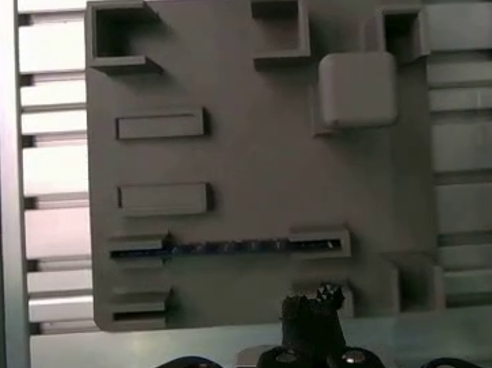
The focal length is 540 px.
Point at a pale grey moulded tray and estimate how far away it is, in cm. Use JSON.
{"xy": [252, 160], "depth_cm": 33.9}
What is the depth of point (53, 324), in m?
0.339
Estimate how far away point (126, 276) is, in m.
0.334
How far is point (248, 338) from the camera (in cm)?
33.8
